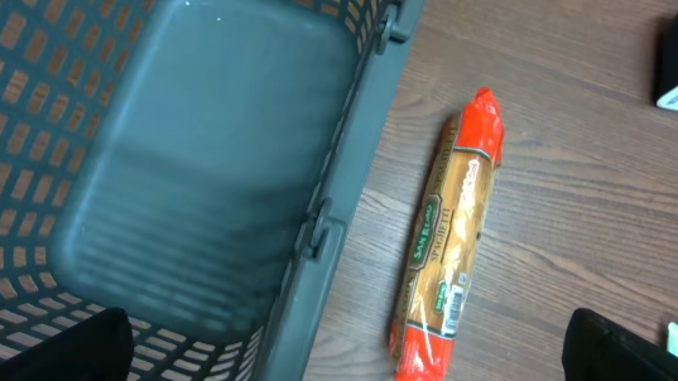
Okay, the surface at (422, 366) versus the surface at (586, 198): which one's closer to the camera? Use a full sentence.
In the depth comparison of the surface at (422, 366) and the surface at (586, 198), the closer one is the surface at (422, 366).
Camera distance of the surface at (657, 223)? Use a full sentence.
From the lens, the surface at (657, 223) is about 46.5 cm away.
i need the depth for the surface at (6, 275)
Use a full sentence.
Along the camera's viewing axis, the surface at (6, 275) is 33.8 cm out.
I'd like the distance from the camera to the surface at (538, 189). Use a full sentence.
The picture puts the surface at (538, 189) at a depth of 46.4 cm.
